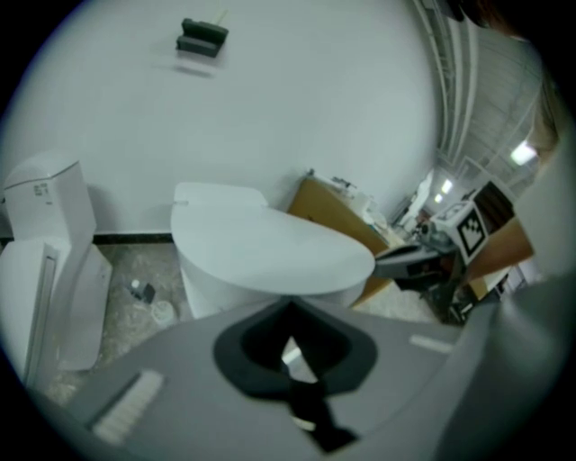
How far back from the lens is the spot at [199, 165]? 55.0 cm
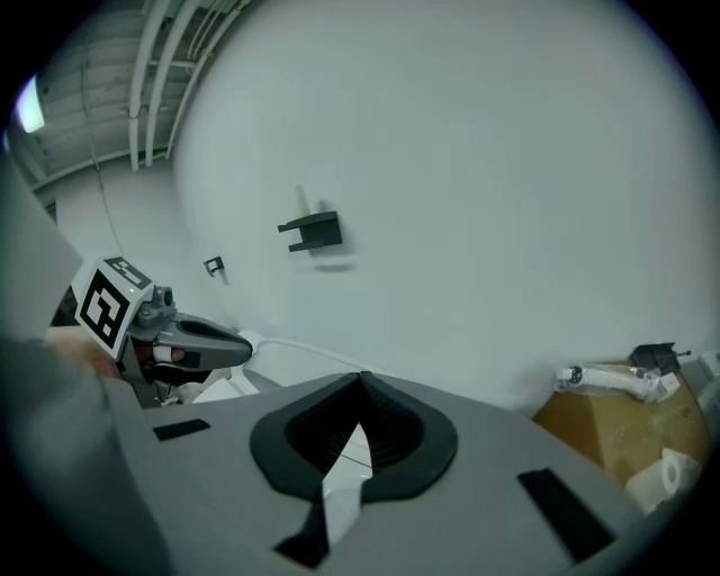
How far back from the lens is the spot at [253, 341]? 76.4 cm
